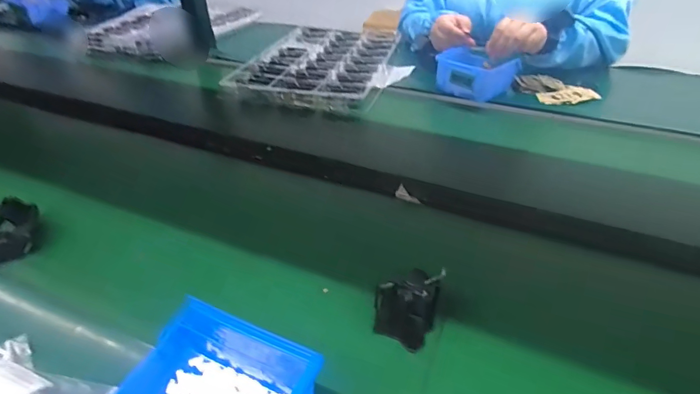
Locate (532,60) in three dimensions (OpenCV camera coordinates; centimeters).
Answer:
(37.9, -28.5, 83.4)

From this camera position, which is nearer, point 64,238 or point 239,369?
point 239,369

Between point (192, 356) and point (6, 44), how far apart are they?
1640 millimetres

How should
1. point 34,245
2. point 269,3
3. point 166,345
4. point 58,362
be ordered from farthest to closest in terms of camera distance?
point 269,3, point 34,245, point 58,362, point 166,345

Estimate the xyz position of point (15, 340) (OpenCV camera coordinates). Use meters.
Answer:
(-0.291, 0.125, 0.348)

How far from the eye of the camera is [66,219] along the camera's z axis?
0.47m

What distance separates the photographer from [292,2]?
2.15 metres

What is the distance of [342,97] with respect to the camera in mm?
728

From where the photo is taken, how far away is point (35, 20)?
48.47 inches

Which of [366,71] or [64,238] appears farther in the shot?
[366,71]

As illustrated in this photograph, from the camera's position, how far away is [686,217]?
0.93 metres

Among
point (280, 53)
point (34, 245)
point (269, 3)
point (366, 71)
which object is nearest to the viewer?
point (34, 245)

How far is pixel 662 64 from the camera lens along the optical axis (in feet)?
6.80

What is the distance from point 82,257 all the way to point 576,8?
3.433 feet

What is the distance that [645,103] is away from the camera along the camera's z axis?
101.9 centimetres

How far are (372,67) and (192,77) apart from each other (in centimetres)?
45.9

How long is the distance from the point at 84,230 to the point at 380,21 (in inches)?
77.21

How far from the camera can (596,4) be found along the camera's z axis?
871mm

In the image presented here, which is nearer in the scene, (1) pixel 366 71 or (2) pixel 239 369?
(2) pixel 239 369

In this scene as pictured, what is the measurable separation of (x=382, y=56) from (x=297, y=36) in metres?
0.26

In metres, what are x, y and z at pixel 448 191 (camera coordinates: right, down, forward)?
(0.161, -0.009, 0.654)

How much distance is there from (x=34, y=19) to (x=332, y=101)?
1.12m

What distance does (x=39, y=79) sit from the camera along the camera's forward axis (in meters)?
1.31
